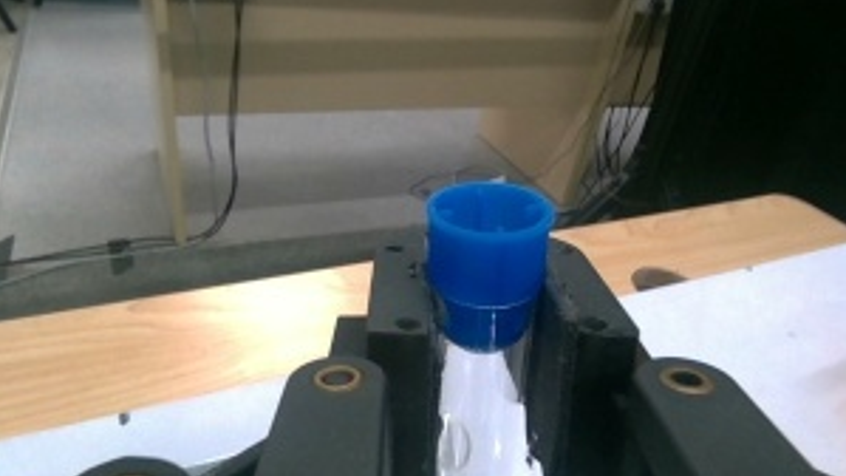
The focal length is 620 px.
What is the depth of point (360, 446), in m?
0.06
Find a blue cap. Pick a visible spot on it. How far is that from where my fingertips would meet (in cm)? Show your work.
Where the fingertips would meet: at (464, 288), depth ≈ 11.2 cm
Blue cap: at (496, 279), depth ≈ 9.1 cm
Forward = object depth - fingertip depth = 9.1 - 11.2 = -2.1 cm
Right of the fingertips ≈ 0.3 cm
Down from the fingertips ≈ -0.2 cm
Straight-line distance = sqrt(forward^2 + right^2 + down^2) = sqrt((-2.1)^2 + 0.3^2 + (-0.2)^2) = 2.1 cm
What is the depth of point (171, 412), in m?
0.26
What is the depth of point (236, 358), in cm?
32.3
